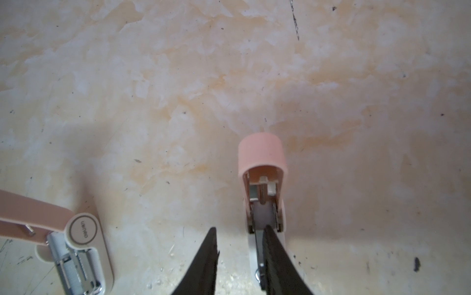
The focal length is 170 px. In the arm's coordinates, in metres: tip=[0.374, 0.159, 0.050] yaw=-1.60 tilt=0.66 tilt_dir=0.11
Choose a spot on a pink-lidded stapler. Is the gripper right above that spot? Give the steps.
Pink-lidded stapler: at (66, 235)
Spot straight below the gripper: (241, 220)
Offset right in the image ~ -0.128 m
Offset up in the image ~ -0.007 m
Image right, in the arm's axes = (cos(yaw), sin(yaw)) = (cos(-1.60), sin(-1.60)) = (-0.029, -1.000)
Image up, in the arm's axes = (-sin(yaw), cos(yaw)) = (1.000, -0.029)
Move = offset right * image right + offset up * image up = -0.128 * (-0.029, -1.000) + (-0.007) * (1.000, -0.029) = (-0.003, 0.128) m
Target = tip + move = (0.374, 0.159) + (-0.003, 0.128) = (0.371, 0.287) m
Distance to move = sqrt((-0.003)**2 + 0.128**2) = 0.128 m
Lined up (within 0.02 m)? 0.128 >= 0.02, so no
